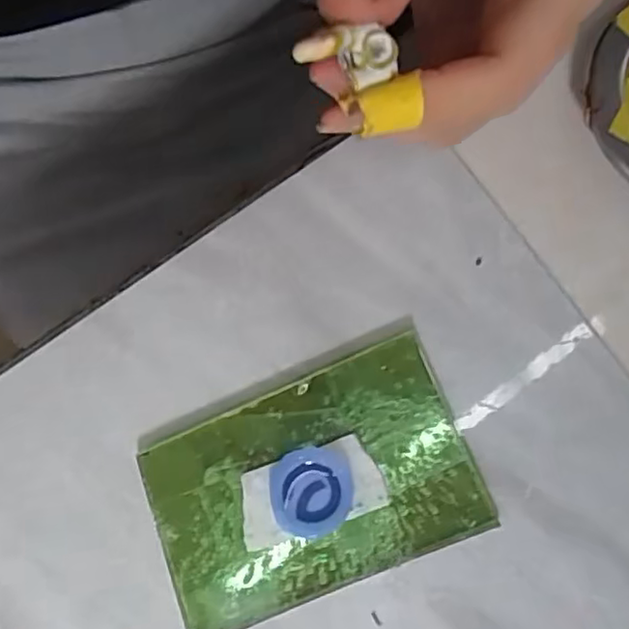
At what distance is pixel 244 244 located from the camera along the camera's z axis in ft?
0.739

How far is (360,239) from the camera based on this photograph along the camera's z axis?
226 millimetres

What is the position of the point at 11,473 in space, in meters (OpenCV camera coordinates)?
(-0.102, 0.053, 0.216)

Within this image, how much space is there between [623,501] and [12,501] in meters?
0.203

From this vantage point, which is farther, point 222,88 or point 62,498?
point 222,88

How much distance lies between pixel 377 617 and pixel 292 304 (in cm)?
10.7

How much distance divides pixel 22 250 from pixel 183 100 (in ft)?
0.429

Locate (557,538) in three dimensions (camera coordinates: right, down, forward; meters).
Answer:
(0.081, 0.074, 0.214)

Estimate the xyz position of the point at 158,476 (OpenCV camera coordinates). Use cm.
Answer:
(-5.1, 5.4, 21.3)

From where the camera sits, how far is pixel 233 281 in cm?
22.3

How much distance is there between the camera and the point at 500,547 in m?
0.213

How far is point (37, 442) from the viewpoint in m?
0.217

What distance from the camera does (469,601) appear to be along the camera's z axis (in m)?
0.211

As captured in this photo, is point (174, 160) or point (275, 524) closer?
point (275, 524)

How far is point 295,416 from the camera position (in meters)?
0.217

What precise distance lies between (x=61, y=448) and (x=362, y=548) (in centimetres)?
10.6

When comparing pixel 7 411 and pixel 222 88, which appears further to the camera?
pixel 222 88

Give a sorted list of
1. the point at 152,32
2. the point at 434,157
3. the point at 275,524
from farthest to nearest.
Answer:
the point at 152,32 → the point at 434,157 → the point at 275,524

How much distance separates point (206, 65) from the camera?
38.0 cm

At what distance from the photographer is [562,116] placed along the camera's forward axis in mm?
217

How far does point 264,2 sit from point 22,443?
0.957 feet

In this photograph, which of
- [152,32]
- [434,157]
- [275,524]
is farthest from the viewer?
[152,32]

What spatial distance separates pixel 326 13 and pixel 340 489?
14.1cm
